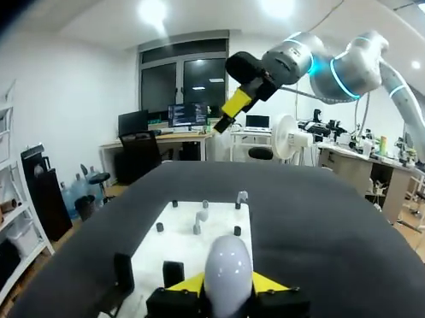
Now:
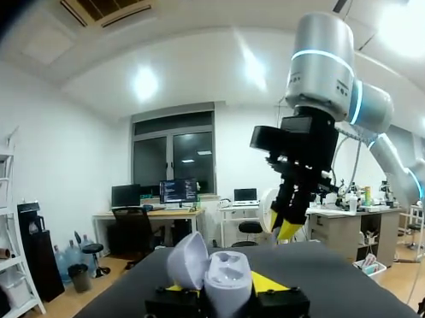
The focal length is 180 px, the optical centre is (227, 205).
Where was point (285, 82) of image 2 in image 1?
[308, 19]
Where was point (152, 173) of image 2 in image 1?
[161, 98]
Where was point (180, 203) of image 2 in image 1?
[189, 127]
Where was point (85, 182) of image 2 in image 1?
[90, 115]
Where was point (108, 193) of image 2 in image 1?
[114, 122]
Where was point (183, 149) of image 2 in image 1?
[194, 75]
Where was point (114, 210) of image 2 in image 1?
[121, 137]
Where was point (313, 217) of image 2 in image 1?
[325, 152]
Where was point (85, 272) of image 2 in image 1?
[92, 202]
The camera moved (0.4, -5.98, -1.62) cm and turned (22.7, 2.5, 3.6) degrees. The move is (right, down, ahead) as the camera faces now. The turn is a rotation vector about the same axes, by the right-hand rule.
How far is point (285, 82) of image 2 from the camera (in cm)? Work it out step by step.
In image 1: (308, 19)
Lens distortion: too large to triangulate
Estimated depth ~ 205.4 cm
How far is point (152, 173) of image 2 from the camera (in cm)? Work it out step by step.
In image 1: (161, 98)
Lens distortion: too large to triangulate
Estimated depth ~ 311.7 cm
